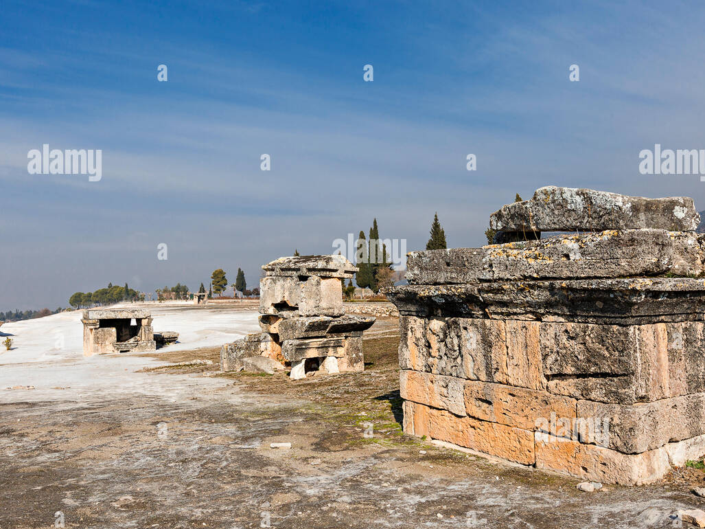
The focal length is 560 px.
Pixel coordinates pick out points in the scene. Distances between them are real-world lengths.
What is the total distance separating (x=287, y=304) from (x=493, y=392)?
25.6ft

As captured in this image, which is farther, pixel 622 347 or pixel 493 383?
pixel 493 383

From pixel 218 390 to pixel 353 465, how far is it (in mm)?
5509

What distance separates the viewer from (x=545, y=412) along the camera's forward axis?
4.61 m

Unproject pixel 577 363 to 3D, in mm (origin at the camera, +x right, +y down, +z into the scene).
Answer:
(1786, 783, 4404)

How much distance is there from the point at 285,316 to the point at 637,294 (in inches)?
357

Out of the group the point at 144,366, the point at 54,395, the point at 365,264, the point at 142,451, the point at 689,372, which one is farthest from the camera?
the point at 365,264

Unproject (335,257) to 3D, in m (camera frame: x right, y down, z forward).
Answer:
(-0.37, -0.15, 12.24)

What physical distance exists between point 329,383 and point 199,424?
11.7 feet

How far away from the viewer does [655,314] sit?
4.18 m

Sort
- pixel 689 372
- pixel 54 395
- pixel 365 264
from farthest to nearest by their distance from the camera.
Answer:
pixel 365 264 → pixel 54 395 → pixel 689 372

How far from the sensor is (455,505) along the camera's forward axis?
387 centimetres

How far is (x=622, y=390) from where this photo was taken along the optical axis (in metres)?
4.10

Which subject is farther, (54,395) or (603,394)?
(54,395)

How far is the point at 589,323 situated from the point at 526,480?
134 centimetres

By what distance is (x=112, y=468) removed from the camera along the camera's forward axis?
5165mm

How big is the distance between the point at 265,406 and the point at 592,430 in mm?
5086

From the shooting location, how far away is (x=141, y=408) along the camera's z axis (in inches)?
327

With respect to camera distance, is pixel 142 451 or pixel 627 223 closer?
pixel 627 223

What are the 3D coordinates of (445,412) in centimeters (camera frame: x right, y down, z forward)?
(93, 148, 558)

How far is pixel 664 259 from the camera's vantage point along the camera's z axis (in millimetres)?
4143

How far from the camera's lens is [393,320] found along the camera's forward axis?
91.4 ft

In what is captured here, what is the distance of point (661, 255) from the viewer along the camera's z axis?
414 centimetres
